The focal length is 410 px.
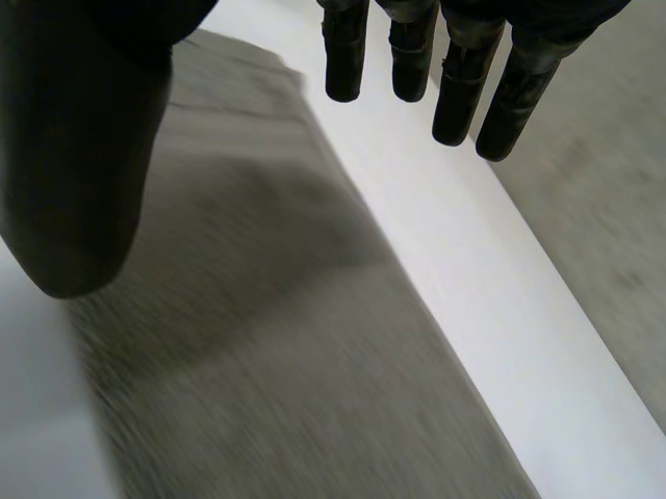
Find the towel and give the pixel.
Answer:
(292,344)

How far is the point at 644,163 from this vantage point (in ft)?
1.731

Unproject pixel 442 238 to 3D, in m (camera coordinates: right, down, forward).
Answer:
(0.104, -0.007, 0.377)

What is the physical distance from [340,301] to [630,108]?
0.526m

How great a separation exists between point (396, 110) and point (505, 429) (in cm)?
34.3

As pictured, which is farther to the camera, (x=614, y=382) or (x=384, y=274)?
(x=614, y=382)

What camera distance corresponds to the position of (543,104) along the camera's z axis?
59.6 cm

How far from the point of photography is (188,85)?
0.853 feet

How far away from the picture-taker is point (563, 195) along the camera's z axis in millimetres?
591

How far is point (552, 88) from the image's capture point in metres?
0.588

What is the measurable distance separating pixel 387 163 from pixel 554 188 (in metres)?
0.353

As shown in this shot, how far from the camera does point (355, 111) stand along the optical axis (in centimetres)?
39.0

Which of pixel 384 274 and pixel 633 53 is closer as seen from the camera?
pixel 384 274

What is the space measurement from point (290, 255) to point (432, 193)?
0.222 metres

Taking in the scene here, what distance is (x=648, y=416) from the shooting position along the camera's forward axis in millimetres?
533

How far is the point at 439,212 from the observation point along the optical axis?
40.1 cm

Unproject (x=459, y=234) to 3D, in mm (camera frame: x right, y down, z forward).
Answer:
(130, -12, 409)
